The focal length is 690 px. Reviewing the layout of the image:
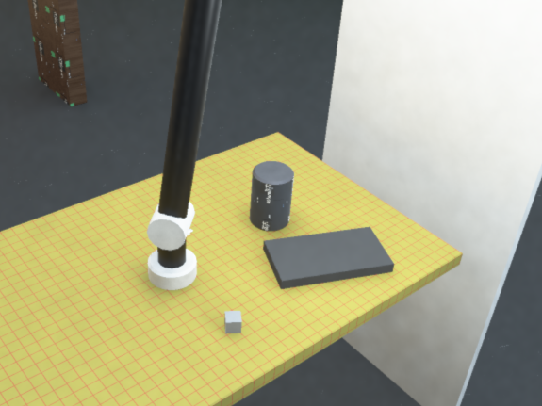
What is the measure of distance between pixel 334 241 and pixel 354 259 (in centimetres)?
5.6

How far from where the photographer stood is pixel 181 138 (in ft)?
3.12

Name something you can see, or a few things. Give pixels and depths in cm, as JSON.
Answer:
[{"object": "box", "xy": [326, 257], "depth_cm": 116.6}, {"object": "can", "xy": [271, 195], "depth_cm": 119.5}, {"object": "block", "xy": [233, 321], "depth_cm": 102.5}]

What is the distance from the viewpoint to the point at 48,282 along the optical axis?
1.10 metres

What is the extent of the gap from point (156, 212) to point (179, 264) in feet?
0.32

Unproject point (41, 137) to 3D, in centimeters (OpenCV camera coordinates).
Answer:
(-89.3, -25.6, 267.3)

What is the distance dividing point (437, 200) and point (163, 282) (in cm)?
66.2

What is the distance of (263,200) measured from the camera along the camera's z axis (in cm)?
120.4

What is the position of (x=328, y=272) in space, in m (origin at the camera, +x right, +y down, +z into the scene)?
(0.095, 0.115, 1.135)

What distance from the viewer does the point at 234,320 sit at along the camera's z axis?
1.03m

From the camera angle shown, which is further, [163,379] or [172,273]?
[172,273]

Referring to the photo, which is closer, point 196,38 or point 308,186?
point 196,38

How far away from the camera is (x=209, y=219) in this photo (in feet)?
4.15

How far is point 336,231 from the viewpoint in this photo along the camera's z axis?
4.027ft

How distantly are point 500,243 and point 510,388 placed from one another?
2.045ft

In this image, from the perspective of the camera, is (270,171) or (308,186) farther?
(308,186)

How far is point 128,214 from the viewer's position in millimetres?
1260

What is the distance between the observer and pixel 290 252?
1.17 metres
